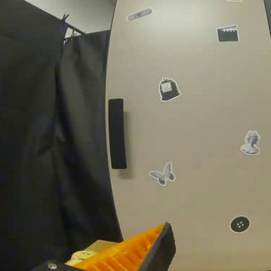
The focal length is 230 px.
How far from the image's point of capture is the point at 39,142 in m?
1.119

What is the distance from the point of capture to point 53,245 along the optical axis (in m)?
0.996

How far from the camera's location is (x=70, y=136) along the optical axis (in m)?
1.255

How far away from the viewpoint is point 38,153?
1.100 metres
